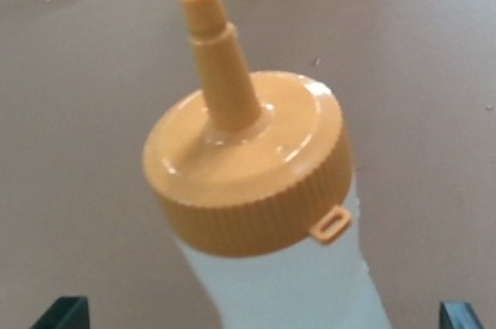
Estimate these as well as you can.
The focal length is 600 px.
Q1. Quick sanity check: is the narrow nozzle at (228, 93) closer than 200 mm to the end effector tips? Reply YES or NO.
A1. YES.

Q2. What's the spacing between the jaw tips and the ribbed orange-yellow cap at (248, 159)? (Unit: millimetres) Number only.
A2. 52

